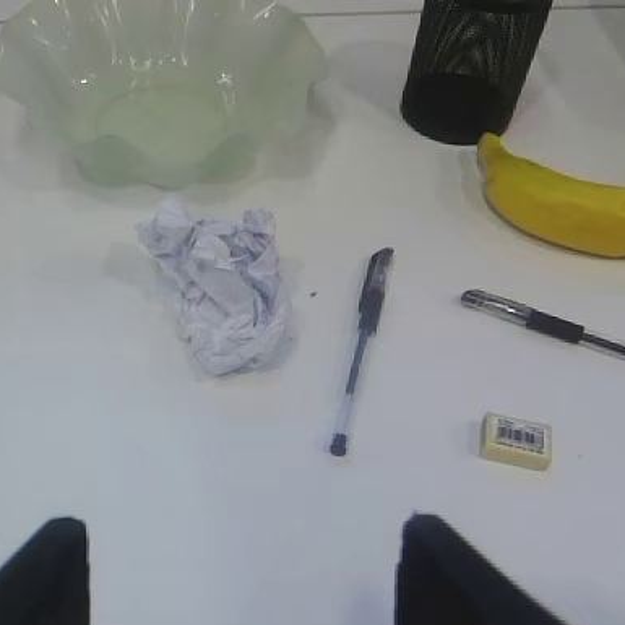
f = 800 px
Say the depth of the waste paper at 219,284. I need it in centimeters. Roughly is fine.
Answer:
42 centimeters
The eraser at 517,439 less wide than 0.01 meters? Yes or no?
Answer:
no
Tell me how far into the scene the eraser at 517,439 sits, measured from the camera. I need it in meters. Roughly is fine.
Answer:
0.40 meters
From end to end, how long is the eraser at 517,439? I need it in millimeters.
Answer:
34 millimeters
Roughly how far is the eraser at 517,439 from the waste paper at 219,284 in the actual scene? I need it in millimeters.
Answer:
169 millimeters
